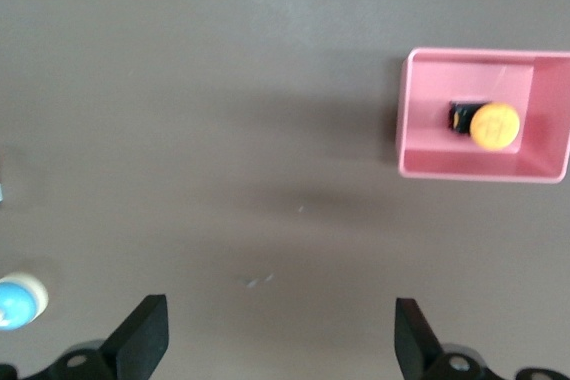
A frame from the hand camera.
Tell me the gap between the fingertips and the yellow button @ 494,126. [m] Answer in JSON. Answer: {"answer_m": 0.240}
